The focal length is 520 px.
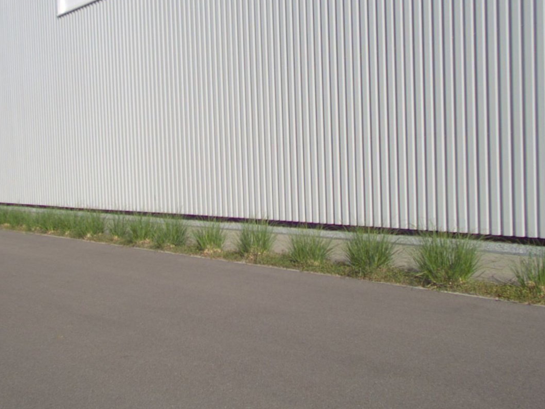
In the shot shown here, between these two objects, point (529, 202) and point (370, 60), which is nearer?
point (529, 202)

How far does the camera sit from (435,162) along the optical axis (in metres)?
8.04

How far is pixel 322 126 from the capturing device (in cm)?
915

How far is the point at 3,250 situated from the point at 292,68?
6.38m

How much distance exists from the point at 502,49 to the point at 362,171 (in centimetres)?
268

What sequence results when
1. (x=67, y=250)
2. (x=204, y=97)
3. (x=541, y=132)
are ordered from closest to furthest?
1. (x=541, y=132)
2. (x=67, y=250)
3. (x=204, y=97)

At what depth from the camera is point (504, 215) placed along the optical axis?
296 inches

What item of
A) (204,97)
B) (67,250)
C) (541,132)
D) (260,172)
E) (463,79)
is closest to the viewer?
(541,132)

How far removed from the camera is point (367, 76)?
28.1 ft

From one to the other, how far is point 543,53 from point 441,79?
134 centimetres

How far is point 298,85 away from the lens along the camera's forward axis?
9349mm

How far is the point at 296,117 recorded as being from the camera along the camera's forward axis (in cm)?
945

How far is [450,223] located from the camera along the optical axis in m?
7.99

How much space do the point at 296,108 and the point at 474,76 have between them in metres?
3.09

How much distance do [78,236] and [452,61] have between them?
7133mm

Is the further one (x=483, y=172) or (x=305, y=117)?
(x=305, y=117)

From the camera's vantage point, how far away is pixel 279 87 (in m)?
9.64

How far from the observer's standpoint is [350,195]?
352 inches

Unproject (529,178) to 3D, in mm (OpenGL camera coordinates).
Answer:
(3437, 359, -7323)

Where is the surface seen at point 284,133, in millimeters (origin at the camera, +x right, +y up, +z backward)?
(222, 1295, -9671)

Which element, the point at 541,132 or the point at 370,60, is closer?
the point at 541,132

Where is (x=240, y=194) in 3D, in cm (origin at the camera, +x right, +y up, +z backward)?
(-66, 20, -1043)

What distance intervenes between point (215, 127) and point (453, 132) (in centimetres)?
482
